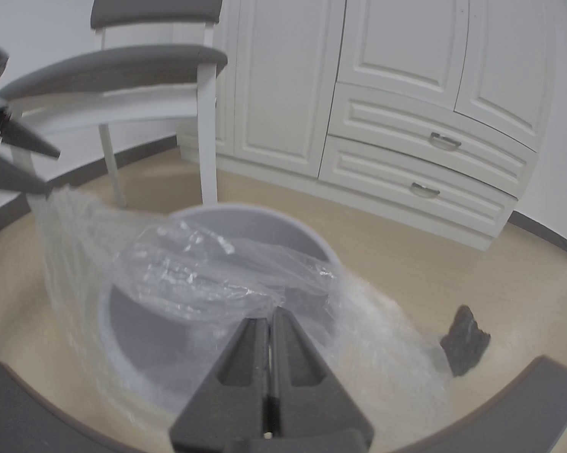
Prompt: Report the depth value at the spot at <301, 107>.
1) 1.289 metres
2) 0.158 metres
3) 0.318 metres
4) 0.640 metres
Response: 4

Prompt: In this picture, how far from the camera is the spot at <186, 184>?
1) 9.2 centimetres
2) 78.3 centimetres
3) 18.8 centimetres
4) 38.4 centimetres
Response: 2

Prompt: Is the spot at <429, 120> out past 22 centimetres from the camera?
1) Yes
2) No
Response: 1

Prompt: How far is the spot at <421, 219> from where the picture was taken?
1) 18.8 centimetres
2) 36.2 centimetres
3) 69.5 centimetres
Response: 3

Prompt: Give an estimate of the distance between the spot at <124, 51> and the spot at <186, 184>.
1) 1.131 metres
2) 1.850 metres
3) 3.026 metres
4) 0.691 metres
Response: 4

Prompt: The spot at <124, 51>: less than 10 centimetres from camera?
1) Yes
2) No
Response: 2

